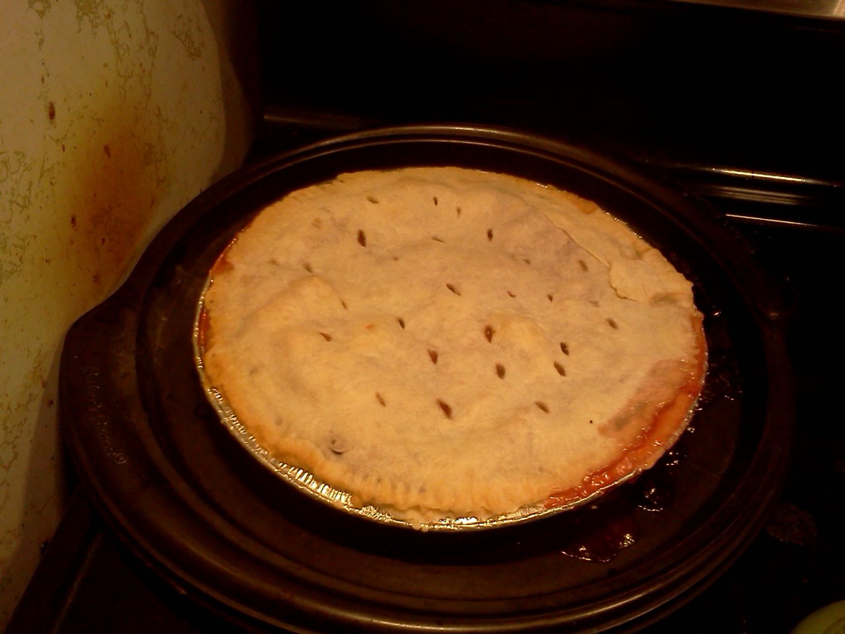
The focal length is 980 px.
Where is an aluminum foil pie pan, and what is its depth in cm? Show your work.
Location: (344, 496)
Edge pixels: (202, 388), (585, 503)
Apparent size = √((585 - 202)² + (503 - 388)²) = 400 px
Actual size ≈ 16.7 cm
Depth = focal length × actual size / apparent size = 980 × 16.7 / 400 = 40.9 cm
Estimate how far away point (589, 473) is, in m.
0.417
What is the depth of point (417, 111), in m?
0.608
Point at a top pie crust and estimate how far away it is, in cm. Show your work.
Location: (451, 340)
Edge pixels: (204, 310), (705, 367)
Apparent size = √((705 - 204)² + (367 - 310)²) = 504 px
Actual size ≈ 23.6 cm
Depth = focal length × actual size / apparent size = 980 × 23.6 / 504 = 45.9 cm
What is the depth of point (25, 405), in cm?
42.3
